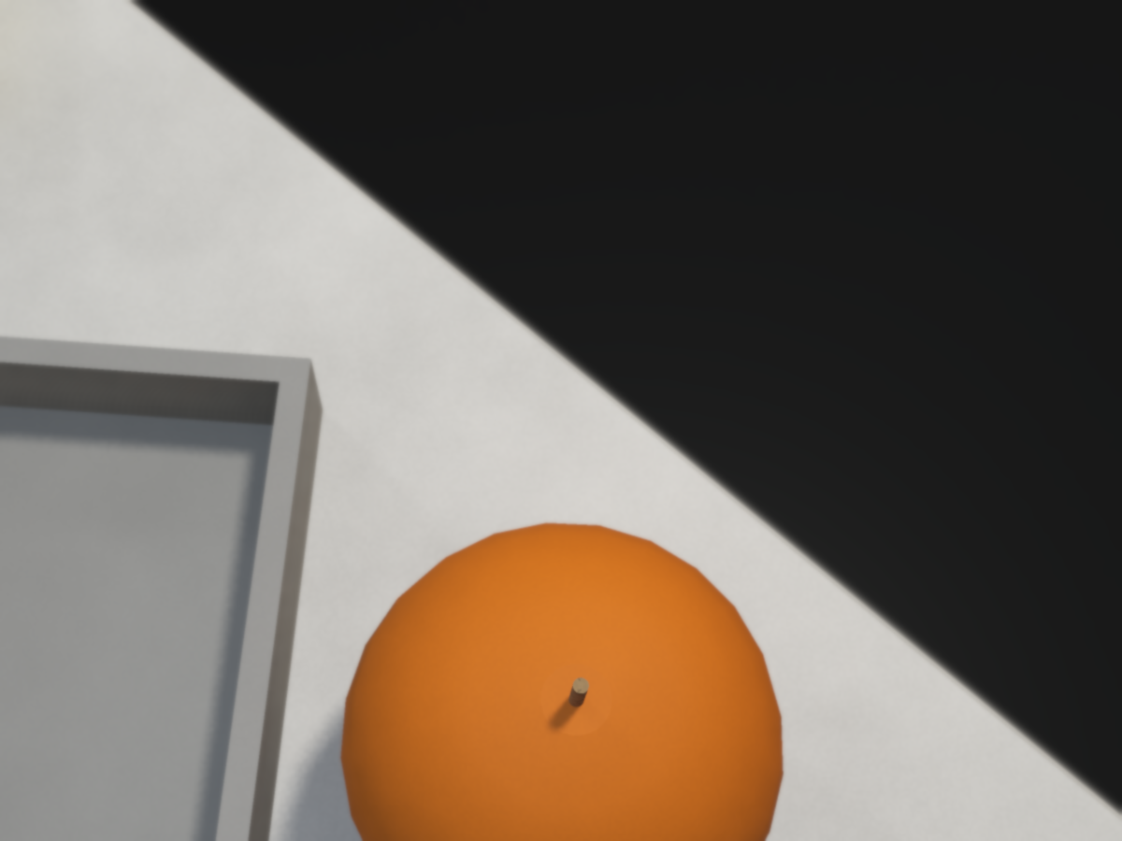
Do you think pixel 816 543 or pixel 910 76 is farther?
pixel 910 76

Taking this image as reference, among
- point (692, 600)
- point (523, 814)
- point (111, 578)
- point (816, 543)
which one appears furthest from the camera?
point (816, 543)

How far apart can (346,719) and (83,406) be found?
0.108 metres

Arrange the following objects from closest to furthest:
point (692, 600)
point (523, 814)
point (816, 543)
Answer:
point (523, 814) → point (692, 600) → point (816, 543)

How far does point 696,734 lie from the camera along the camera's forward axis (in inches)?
9.46

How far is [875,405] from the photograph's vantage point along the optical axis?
51.11 inches

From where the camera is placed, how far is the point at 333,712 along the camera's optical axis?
1.011 feet

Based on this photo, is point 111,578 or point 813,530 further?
point 813,530

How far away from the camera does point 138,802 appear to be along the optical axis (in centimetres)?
29.6

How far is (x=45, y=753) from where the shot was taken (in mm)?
298

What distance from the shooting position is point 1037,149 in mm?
1414

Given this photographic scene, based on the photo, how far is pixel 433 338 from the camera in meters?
0.343

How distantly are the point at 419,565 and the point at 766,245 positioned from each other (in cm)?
107.4

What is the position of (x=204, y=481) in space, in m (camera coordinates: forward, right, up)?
(0.323, -0.079, -0.014)

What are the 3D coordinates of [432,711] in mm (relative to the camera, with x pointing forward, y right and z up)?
(241, -21, -48)

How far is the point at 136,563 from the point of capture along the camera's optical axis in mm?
315

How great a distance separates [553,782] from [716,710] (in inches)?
1.20

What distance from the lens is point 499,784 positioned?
234mm

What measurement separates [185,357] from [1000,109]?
1.265m

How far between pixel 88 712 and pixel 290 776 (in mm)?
44

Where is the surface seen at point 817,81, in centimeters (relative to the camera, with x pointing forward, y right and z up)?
(142.9, 25.0, 33.1)

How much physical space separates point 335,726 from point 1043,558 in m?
1.052
